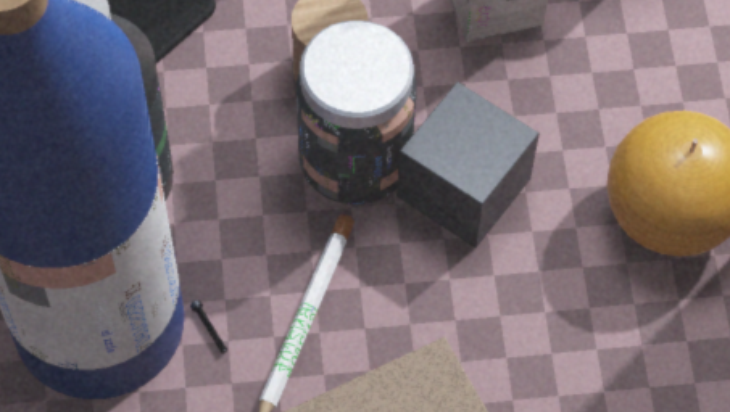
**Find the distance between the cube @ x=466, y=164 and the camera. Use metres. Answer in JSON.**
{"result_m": 0.951}

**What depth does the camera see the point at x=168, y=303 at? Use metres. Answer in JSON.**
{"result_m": 0.909}

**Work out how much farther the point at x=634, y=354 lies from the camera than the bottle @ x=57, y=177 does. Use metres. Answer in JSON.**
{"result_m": 0.221}

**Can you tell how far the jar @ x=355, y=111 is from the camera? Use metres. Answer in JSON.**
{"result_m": 0.913}

